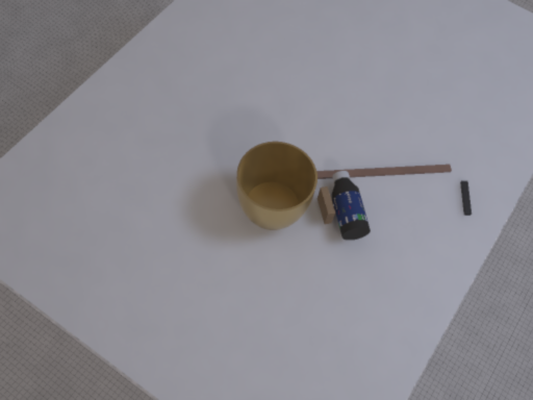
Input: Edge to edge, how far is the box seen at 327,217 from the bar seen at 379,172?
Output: 0.039 m
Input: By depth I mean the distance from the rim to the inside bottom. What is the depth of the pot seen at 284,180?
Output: 0.105 m
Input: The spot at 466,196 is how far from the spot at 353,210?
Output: 0.239 m
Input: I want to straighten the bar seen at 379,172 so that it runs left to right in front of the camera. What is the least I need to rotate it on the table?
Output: 6 degrees
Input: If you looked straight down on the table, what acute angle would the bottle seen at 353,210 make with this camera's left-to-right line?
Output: 80 degrees
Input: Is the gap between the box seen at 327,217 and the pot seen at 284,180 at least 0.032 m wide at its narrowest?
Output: Nope
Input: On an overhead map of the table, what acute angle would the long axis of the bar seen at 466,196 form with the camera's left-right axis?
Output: 87 degrees
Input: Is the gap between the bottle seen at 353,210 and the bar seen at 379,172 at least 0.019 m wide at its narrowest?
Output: Nope
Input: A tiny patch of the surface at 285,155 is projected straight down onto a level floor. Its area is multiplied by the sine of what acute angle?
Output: 3 degrees
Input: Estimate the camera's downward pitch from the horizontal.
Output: 61 degrees
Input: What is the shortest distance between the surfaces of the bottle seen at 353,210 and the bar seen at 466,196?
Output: 0.193 m
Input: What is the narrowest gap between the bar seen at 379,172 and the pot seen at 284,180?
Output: 0.035 m
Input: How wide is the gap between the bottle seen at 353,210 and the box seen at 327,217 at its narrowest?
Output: 0.006 m
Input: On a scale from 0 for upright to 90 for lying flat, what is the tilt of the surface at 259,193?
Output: 90 degrees
